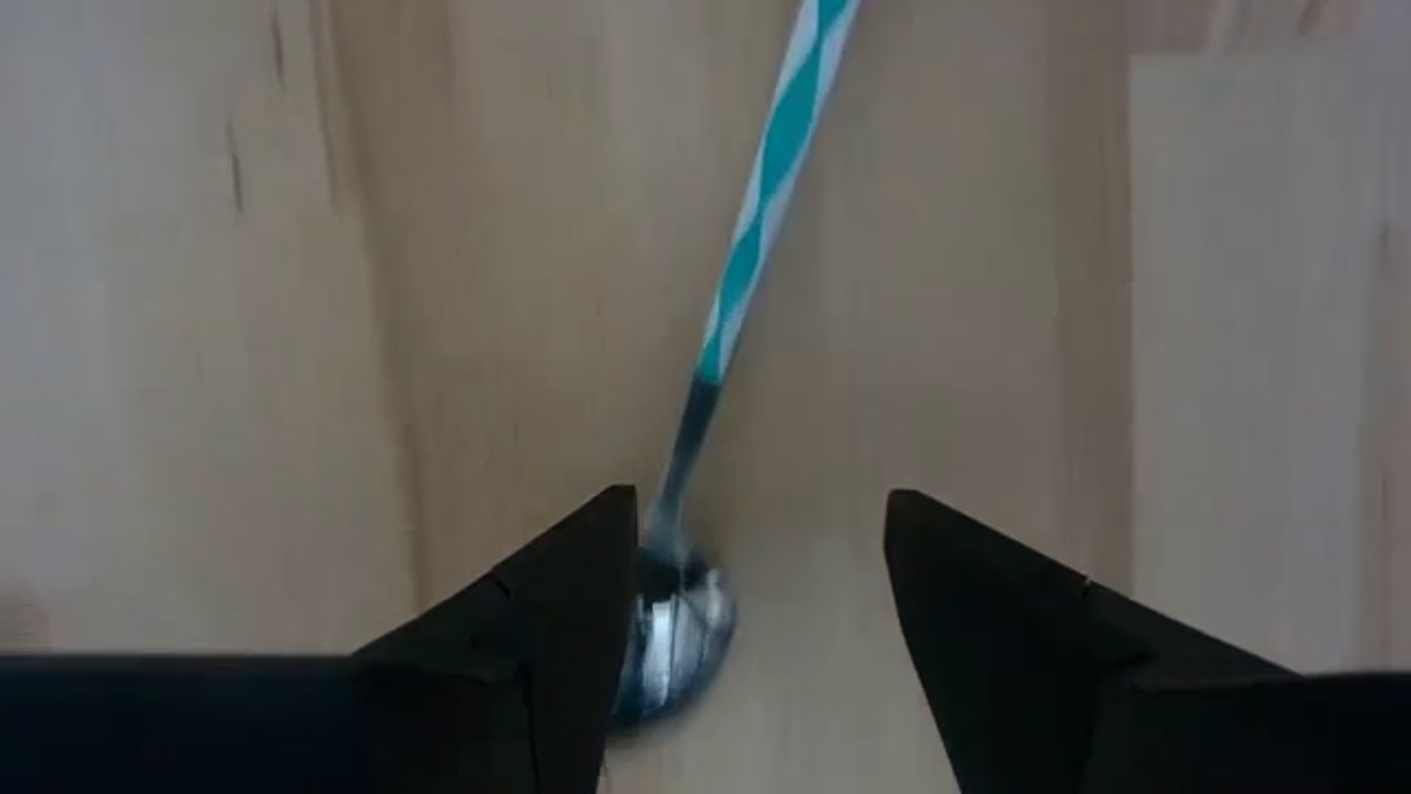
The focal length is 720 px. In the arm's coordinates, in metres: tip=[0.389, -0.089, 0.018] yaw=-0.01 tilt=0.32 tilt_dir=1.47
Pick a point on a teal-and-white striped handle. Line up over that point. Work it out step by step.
Teal-and-white striped handle: at (757, 210)
Going straight down, the gripper lands at: (764, 507)
Gap right in the image ≈ -0.002 m
Gap up in the image ≈ 0.051 m
Image right, in the arm's axes = (cos(yaw), sin(yaw)) = (cos(-0.01), sin(-0.01)) = (1.000, -0.010)
Image up, in the arm's axes = (-sin(yaw), cos(yaw)) = (0.010, 1.000)
Move = gap right × image right + gap up × image up = -0.002 × (1.000, -0.010) + 0.051 × (0.010, 1.000) = (-0.001, 0.051) m
Goal = tip + move = (0.389, -0.089) + (-0.001, 0.051) = (0.388, -0.038) m
Length of the move = √((-0.001)² + 0.051²) = 0.051 m
Lined up already (within 0.02 m)? 0.051 ≥ 0.02, so no
